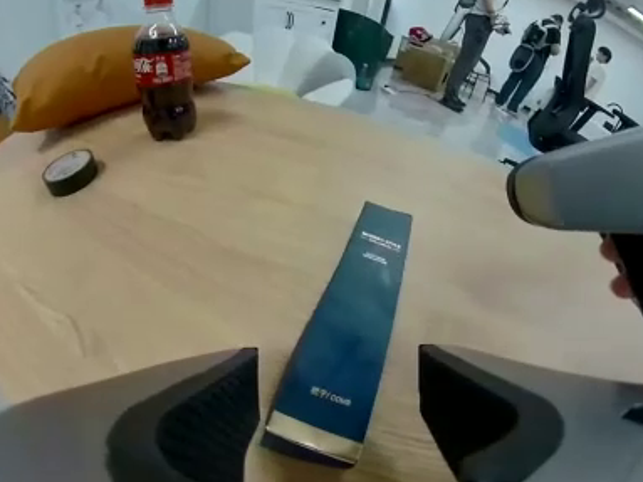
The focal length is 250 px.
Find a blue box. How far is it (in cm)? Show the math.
Position in the image: (346, 321)
Edges: (309, 322), (389, 347)
Span in the image = sqrt((389 - 309)^2 + (347 - 322)^2) = 84 px
Actual span ≈ 4.3 cm
Depth = focal length * actual span / span in the image = 250 * 4.3 / 84 = 12.8 cm
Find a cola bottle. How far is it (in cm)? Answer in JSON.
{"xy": [162, 66], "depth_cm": 18.6}
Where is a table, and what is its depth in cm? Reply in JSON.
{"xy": [140, 251], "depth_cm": 14.8}
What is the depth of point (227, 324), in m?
0.13
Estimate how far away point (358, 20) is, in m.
1.90
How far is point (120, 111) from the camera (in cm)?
28.1
